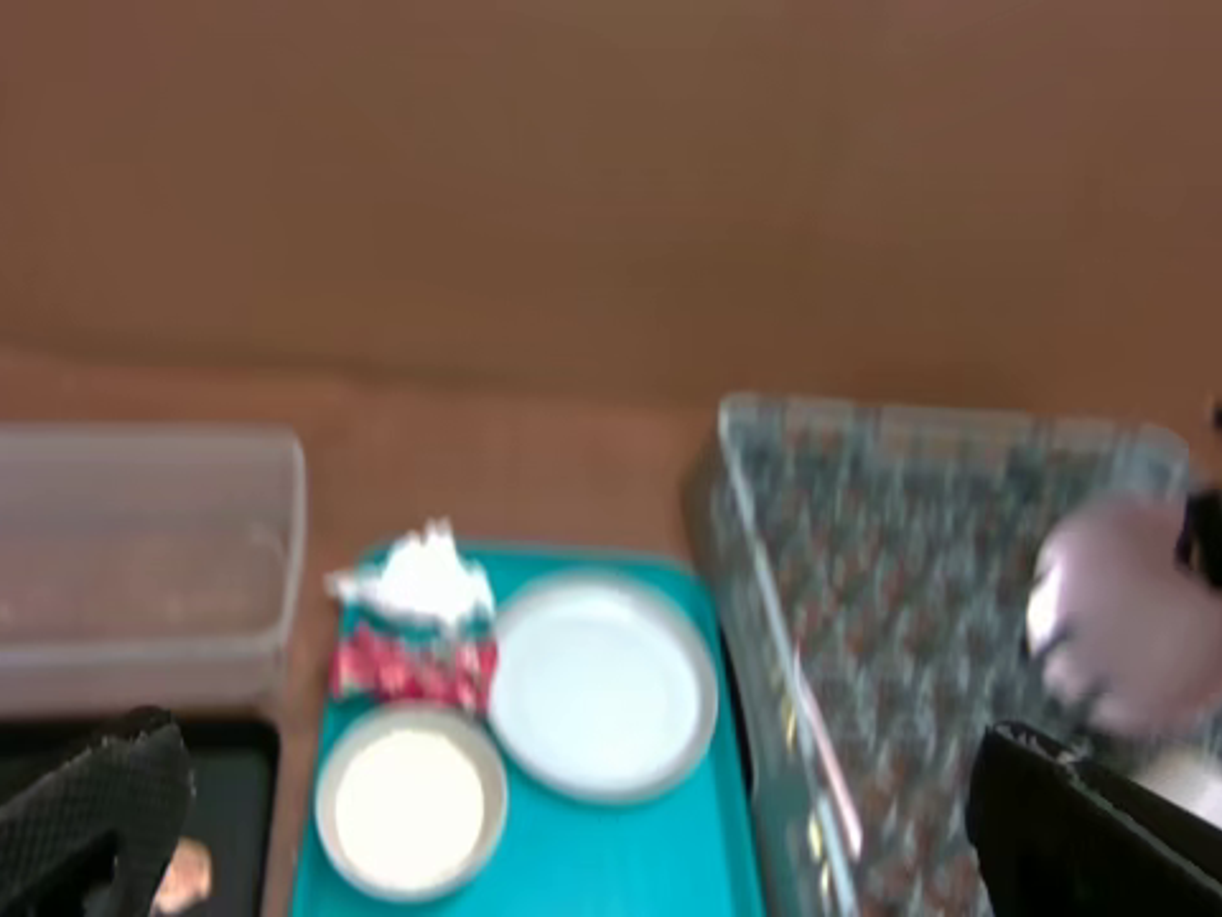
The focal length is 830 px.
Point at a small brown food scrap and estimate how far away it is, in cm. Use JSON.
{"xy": [189, 877], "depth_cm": 50.1}
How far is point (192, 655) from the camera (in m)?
0.519
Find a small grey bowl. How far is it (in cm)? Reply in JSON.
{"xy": [428, 717], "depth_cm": 57.6}
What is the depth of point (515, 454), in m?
0.810
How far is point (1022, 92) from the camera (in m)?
0.676
